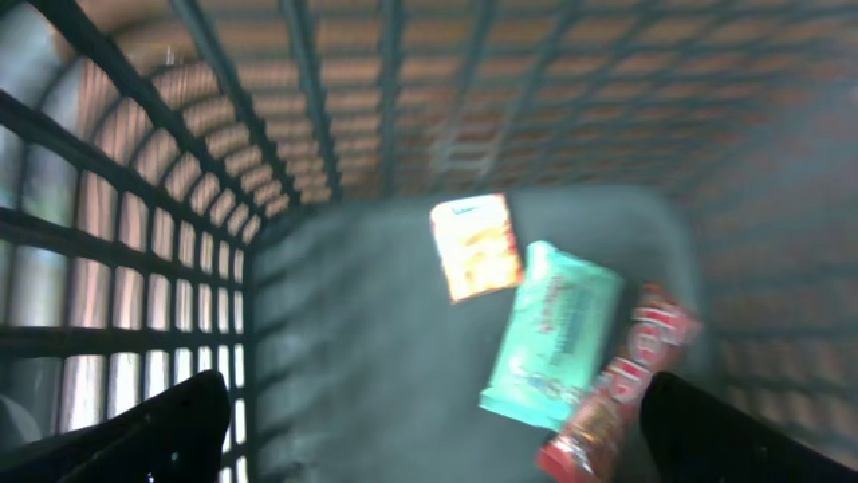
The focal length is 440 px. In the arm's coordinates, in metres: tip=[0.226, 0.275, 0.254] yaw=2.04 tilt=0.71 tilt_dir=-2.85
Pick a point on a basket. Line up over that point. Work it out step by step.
Basket: pixel (347, 369)
Spot straight below the gripper: (382, 362)
Gap right in the picture ≈ -0.024 m
Gap up in the picture ≈ -0.006 m
Picture right, in the arm's axes = (cos(yaw), sin(yaw)) = (cos(2.04), sin(2.04)) = (-0.452, 0.892)
Picture up, in the arm's axes = (-sin(yaw), cos(yaw)) = (-0.892, -0.452)
Move = gap right × picture right + gap up × picture up = -0.024 × (-0.452, 0.892) + (-0.006) × (-0.892, -0.452) = (0.016, -0.019) m
New position = tip + move = (0.226, 0.275) + (0.016, -0.019) = (0.242, 0.256) m
Distance to move = √(0.016² + (-0.019)²) = 0.025 m
Already lined up (within 0.02 m)? 0.025 ≥ 0.02, so no
